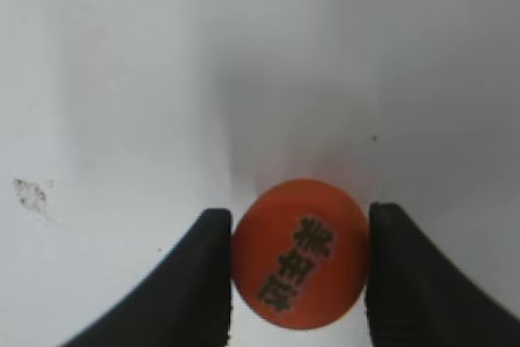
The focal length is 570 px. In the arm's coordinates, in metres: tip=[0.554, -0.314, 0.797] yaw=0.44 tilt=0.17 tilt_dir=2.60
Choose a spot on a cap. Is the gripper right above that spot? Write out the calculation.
Cap: at (302, 252)
Going straight down, the gripper lands at: (301, 251)
Offset right in the image ≈ 0.001 m
Offset up in the image ≈ 0.004 m
Image right, in the arm's axes = (cos(yaw), sin(yaw)) = (cos(0.44), sin(0.44)) = (0.905, 0.426)
Image up, in the arm's axes = (-sin(yaw), cos(yaw)) = (-0.426, 0.905)
Move = offset right × image right + offset up × image up = 0.001 × (0.905, 0.426) + 0.004 × (-0.426, 0.905) = (-0.001, 0.004) m
Target = tip + move = (0.554, -0.314) + (-0.001, 0.004) = (0.553, -0.310) m
Length of the move = √((-0.001)² + 0.004²) = 0.004 m
Lined up (within 0.02 m)? 0.004 < 0.02, so yes
